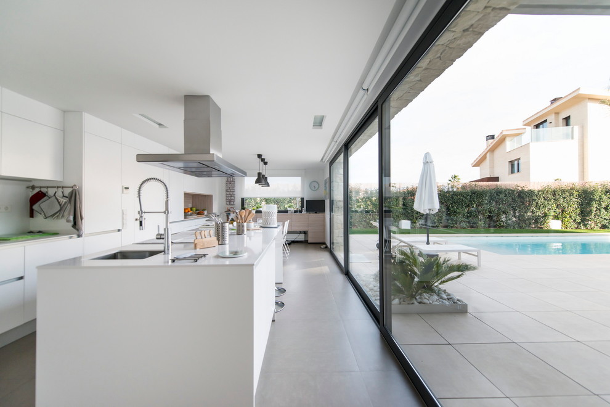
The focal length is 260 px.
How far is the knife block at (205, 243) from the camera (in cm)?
217.6
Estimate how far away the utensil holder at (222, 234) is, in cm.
238.5
